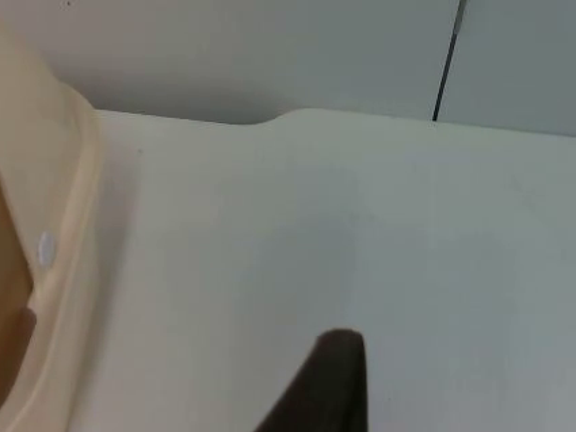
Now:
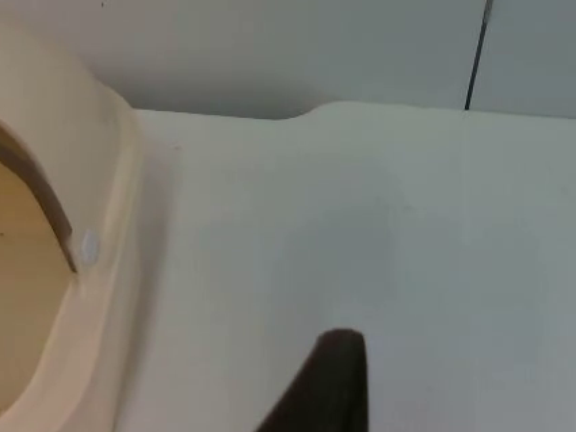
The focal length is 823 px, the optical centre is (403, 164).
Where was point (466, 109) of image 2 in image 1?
[434, 119]
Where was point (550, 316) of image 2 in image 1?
[513, 328]
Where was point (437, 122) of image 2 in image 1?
[404, 132]
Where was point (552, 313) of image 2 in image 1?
[514, 325]
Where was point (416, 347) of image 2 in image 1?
[378, 357]
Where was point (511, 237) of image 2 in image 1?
[476, 249]
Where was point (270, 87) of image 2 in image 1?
[236, 92]
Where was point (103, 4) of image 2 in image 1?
[67, 3]
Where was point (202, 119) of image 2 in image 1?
[166, 123]
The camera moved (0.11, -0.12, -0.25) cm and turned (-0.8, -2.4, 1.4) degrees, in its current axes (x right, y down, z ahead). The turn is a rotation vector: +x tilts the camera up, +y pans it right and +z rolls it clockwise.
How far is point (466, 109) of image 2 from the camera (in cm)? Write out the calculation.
Same point in image 1: (434, 119)
Lens distortion: small
With the camera's turn undone = (434, 119) rotated by (0.8, 2.4, -1.4) degrees = (467, 106)
Shift in y = 106 − 109 = -3 px, too small to triangulate
Depth ≈ 70.6 cm
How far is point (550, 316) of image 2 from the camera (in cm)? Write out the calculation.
Same point in image 1: (513, 328)
Lens distortion: small
With the camera's turn undone = (513, 328) rotated by (0.8, 2.4, -1.4) degrees = (552, 314)
Shift in x = 552 − 550 = 2 px, too small to triangulate
Depth ≈ 57.5 cm
